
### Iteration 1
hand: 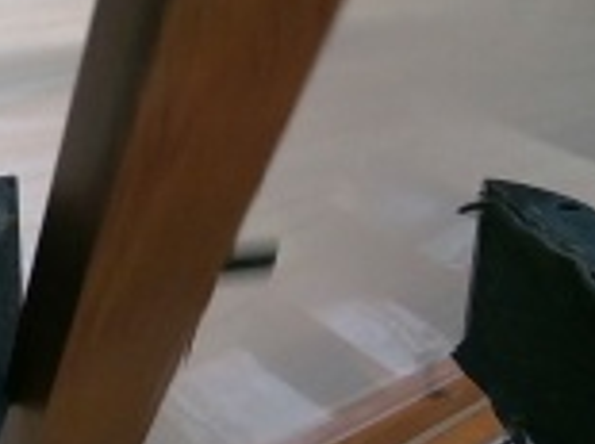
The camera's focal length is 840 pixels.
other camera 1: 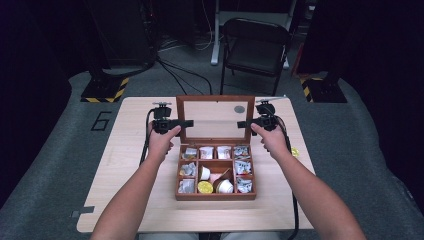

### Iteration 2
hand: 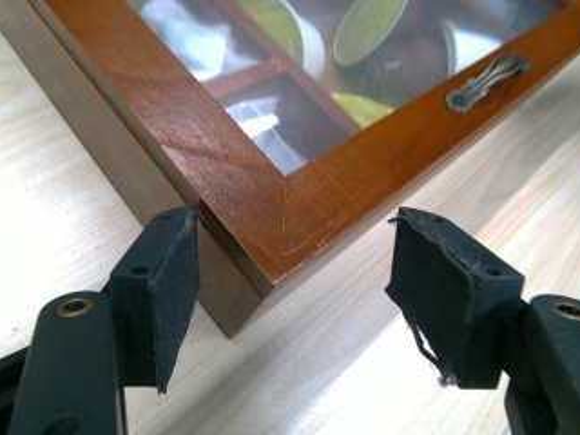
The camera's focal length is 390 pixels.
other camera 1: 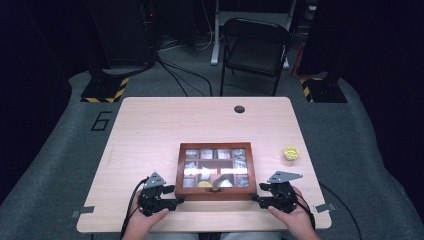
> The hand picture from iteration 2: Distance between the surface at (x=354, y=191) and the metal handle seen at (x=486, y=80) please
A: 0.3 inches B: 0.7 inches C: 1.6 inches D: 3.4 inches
D
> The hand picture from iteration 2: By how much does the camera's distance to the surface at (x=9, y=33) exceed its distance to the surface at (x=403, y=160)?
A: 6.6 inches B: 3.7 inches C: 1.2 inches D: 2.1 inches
D
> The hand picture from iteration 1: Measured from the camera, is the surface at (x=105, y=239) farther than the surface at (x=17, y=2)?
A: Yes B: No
B
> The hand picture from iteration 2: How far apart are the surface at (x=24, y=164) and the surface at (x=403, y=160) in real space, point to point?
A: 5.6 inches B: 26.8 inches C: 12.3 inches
A
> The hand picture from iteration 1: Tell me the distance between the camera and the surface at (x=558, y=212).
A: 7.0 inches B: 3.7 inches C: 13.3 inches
B
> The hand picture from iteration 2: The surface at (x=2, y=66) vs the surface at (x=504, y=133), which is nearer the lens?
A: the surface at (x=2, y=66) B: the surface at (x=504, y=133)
A
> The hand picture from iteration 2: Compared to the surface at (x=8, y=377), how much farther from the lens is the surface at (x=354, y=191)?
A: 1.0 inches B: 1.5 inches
B
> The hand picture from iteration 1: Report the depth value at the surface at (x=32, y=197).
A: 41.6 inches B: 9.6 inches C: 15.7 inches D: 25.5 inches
B
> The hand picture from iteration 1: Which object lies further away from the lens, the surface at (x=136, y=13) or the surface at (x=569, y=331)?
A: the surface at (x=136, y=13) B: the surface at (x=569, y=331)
B
